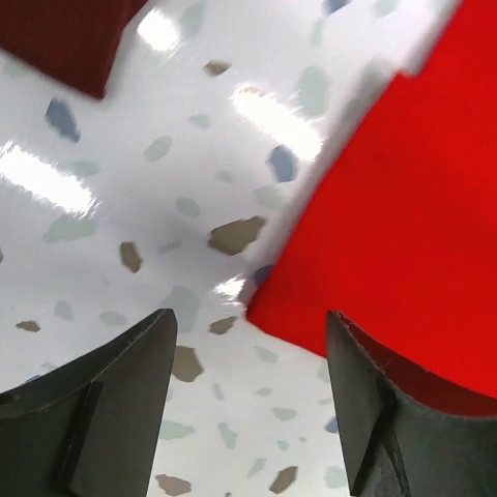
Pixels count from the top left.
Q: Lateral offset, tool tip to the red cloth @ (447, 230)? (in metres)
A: right by 0.097
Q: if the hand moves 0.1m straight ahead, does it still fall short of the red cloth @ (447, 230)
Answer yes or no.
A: no
